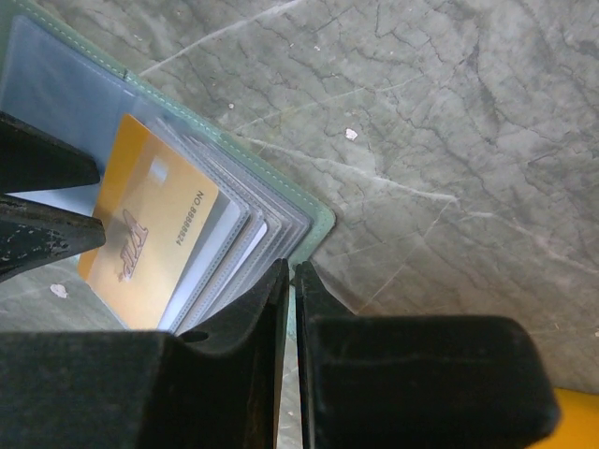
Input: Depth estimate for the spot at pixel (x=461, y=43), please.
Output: ~4.7 inches.
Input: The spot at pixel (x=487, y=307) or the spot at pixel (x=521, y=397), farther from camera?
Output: The spot at pixel (x=487, y=307).
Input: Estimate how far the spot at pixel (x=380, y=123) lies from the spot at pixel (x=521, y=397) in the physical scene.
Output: ~4.6 inches.
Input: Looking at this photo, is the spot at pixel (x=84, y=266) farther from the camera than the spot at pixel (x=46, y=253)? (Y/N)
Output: Y.
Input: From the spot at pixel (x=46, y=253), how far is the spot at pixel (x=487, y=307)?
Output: ~6.7 inches.
